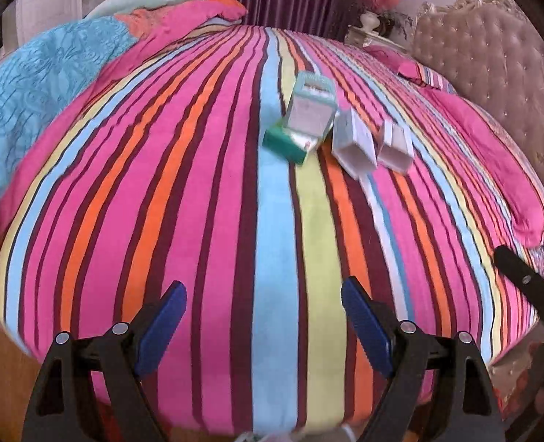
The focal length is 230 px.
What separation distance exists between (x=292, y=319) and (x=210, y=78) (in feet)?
1.304

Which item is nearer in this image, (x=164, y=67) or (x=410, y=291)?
(x=410, y=291)

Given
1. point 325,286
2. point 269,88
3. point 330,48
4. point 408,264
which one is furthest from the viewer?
point 330,48

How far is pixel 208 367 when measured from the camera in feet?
0.400

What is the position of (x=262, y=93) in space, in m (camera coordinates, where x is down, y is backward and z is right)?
(-0.207, -0.323, -0.013)

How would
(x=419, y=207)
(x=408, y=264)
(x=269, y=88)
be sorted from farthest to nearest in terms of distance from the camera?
1. (x=269, y=88)
2. (x=419, y=207)
3. (x=408, y=264)

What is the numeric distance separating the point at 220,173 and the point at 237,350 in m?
0.155

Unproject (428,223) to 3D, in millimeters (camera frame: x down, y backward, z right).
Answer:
(1, -220, 185)

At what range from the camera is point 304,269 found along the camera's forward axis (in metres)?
0.166

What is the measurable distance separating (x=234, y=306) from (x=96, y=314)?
109 millimetres

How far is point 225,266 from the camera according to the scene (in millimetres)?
158

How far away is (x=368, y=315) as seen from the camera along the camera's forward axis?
0.081 metres

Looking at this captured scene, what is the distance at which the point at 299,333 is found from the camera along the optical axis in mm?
141

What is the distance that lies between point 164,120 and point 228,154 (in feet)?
0.382

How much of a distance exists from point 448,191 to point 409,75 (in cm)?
82.1

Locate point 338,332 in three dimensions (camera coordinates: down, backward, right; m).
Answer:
(0.080, -0.143, 0.049)

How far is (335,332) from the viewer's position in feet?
0.469

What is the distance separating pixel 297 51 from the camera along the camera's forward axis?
1.906ft

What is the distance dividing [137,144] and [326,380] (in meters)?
0.296

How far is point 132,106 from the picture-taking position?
26.6 centimetres

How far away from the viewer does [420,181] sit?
0.866ft

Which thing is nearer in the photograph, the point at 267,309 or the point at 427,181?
the point at 267,309

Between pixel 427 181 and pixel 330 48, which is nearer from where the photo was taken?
pixel 427 181
